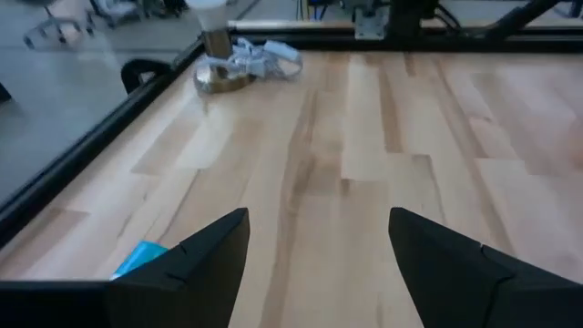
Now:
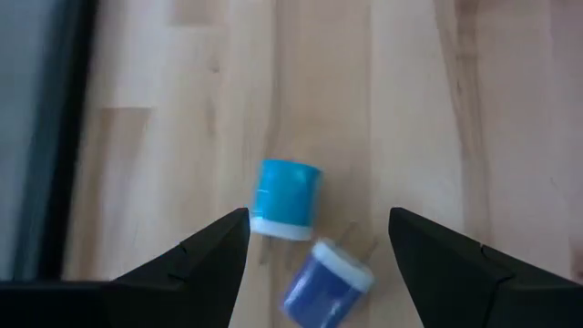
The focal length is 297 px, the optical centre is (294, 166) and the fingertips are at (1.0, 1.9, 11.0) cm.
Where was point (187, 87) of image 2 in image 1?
[120, 205]
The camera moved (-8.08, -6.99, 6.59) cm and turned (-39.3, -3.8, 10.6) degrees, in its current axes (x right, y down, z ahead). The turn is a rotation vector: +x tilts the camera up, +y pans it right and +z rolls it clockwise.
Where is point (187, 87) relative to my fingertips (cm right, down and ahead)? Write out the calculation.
Match in image 1: (120, 205)
Lens distortion: small
Corrected for the turn = (120, 205) rotated by (39.3, 3.8, -10.6) degrees = (118, 22)
Shift in x = 118 − 187 = -69 px
Pixels from centre = 118 − 294 = -176 px
Depth = (focal length × move right − pixels from centre × move ahead) ÷ shift = (297 × (-8.08) − (-176) × 6.59) ÷ (-69) = (-2399.76 − (-1159.84)) ÷ (-69) = -1239.92 ÷ (-69) = 18.0 cm
Right of the camera = (x − centre x) × depth ÷ focal length = (187 − 294) × 18.0 ÷ 297 = -6.5 cm
Down from the camera = (y − centre y) × depth ÷ focal length = (87 − 166) × 18.0 ÷ 297 = -4.8 cm
Offset = (right, down, depth) − fingertips = (-6.5, -4.8, 18.0) − (1.0, 1.9, 11.0) = (-7.5, -6.7, 7.0) cm
Would the fingertips close on that exact spot? no
